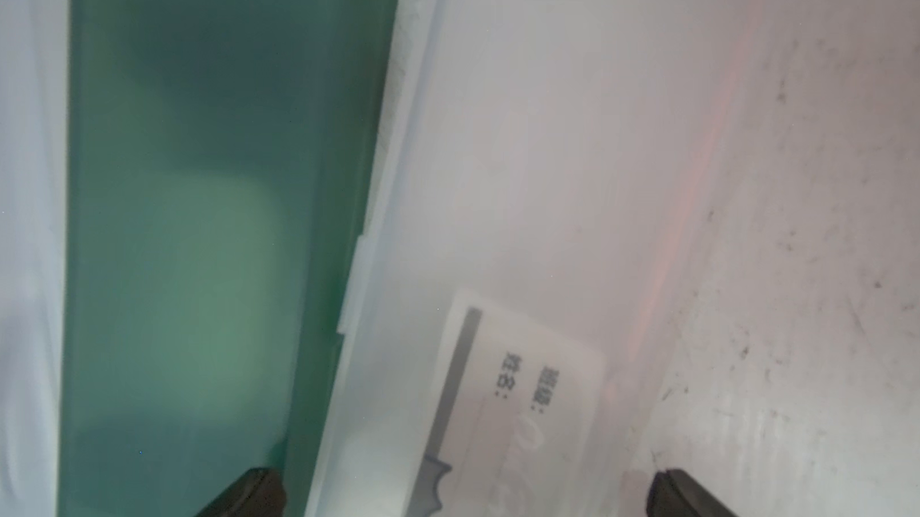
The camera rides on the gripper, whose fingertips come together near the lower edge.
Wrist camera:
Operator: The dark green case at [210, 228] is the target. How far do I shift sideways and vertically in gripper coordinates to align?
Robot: 7.1 cm to the left, then 5.3 cm up
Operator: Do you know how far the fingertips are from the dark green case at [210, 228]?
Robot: about 9.4 cm
